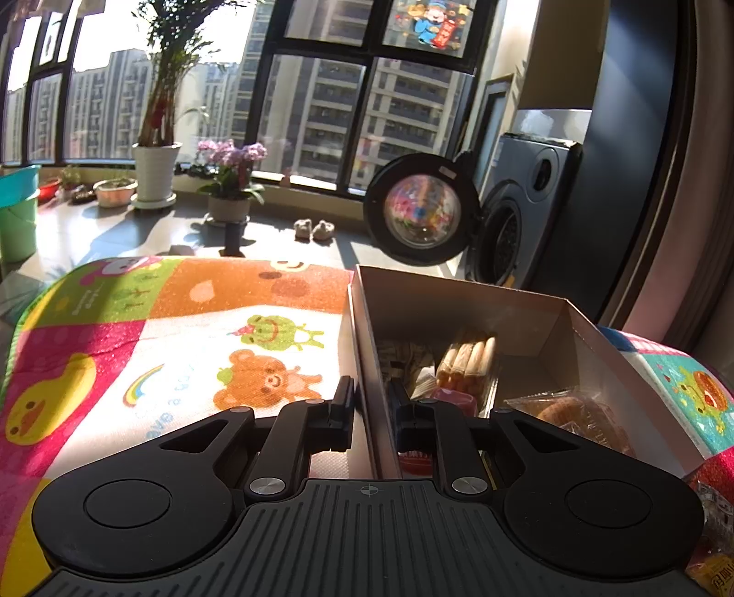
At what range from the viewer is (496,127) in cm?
154.6

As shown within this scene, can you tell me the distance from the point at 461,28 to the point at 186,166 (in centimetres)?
203.8

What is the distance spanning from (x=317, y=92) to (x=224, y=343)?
2202 mm

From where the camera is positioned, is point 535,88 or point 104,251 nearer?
point 535,88

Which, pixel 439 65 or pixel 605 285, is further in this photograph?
pixel 439 65

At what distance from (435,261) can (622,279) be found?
96.4cm

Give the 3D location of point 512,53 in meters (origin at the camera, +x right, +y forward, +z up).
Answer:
(0.720, 1.269, 1.248)

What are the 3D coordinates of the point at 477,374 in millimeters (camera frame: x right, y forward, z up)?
(68, 205, -44)

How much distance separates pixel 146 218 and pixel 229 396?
207.2cm

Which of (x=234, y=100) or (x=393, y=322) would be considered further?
(x=234, y=100)

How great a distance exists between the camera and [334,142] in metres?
2.123

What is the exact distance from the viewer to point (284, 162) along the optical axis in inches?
86.31

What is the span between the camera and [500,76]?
4.711ft

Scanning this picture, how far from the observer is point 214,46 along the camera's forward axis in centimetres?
162.0

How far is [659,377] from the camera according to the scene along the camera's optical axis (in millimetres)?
328

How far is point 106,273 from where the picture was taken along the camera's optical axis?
341mm

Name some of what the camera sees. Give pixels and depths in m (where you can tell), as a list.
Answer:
- colourful play mat (183, 345): 0.248 m
- wrapped pastry (573, 413): 0.189 m
- red cup (453, 397)
- open cardboard box (458, 298): 0.258 m

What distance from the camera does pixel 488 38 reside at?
139.6 centimetres
